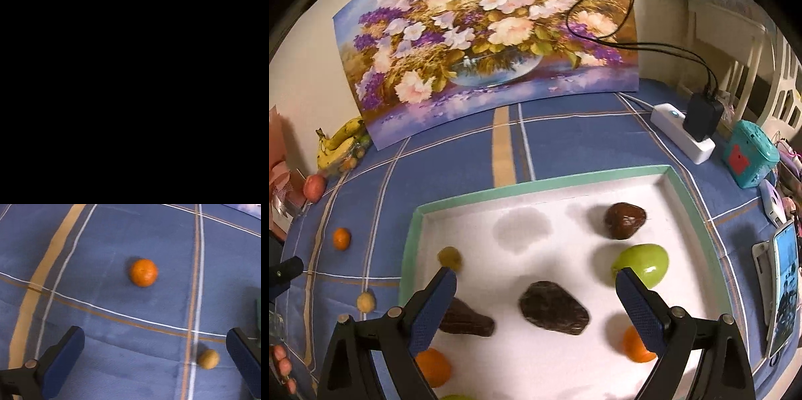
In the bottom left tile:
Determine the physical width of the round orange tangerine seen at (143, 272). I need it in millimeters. 38 millimeters
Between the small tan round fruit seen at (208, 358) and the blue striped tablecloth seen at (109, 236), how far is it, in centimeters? 22.3 centimeters
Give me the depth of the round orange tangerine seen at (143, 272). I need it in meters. 0.213 meters
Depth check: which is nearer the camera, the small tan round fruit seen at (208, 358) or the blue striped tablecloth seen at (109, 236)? the small tan round fruit
